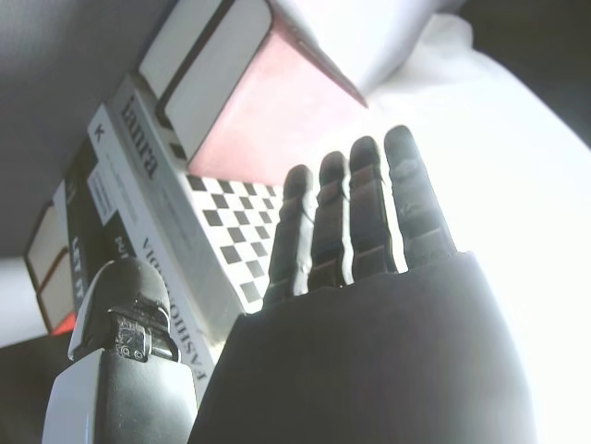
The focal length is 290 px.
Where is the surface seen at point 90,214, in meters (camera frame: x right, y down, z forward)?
(-0.165, -0.008, 0.208)

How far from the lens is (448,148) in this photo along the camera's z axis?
37.7 centimetres

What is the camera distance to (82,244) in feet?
0.66

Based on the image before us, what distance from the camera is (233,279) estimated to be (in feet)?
0.53

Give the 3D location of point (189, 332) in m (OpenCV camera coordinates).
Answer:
(-0.066, 0.057, 0.153)

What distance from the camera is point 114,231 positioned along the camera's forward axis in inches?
7.59

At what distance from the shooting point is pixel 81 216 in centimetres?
21.2

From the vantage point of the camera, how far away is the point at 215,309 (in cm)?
15.7

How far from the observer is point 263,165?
0.23 meters

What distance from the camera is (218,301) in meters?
0.16

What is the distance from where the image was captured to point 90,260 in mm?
194
